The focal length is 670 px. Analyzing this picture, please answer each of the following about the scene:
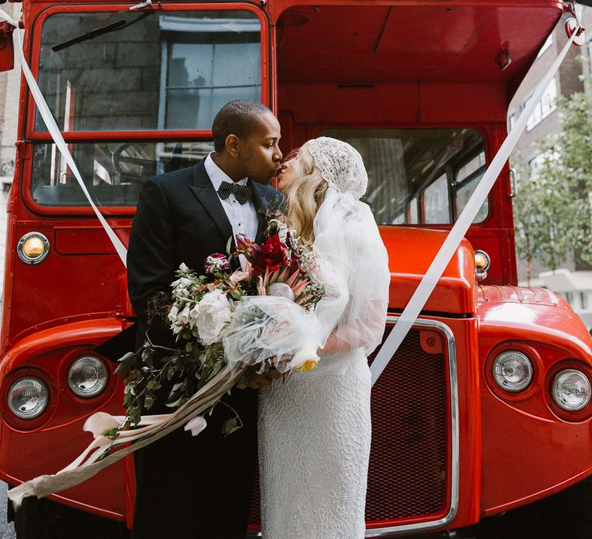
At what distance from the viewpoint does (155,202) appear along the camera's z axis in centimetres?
223

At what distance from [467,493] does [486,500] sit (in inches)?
5.5

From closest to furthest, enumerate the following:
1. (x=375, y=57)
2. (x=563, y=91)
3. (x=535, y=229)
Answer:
(x=375, y=57), (x=535, y=229), (x=563, y=91)

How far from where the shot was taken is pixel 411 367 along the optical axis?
2.75 m

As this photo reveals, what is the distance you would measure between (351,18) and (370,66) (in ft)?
2.58

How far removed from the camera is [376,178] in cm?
468

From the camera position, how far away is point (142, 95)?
3350 mm

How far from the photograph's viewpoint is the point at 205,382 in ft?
6.64

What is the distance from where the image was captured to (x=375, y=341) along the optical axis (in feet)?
7.31

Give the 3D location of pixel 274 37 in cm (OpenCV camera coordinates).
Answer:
(-11, -118, 338)

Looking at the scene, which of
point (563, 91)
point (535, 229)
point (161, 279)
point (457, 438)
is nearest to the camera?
point (161, 279)

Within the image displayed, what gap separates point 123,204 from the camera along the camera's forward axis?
3.32 meters

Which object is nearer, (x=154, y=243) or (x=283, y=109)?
(x=154, y=243)

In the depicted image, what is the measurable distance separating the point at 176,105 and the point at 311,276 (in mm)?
1691

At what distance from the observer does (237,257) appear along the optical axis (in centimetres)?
229

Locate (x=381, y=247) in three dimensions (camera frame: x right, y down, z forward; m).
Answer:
(0.28, -0.07, 2.21)

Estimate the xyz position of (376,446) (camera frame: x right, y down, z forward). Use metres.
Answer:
(0.33, 0.73, 2.77)

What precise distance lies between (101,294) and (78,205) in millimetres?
453

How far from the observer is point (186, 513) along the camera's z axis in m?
2.16

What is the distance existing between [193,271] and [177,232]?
0.23 m

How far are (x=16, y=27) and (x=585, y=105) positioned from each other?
1597 cm

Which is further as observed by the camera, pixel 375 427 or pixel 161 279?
pixel 375 427
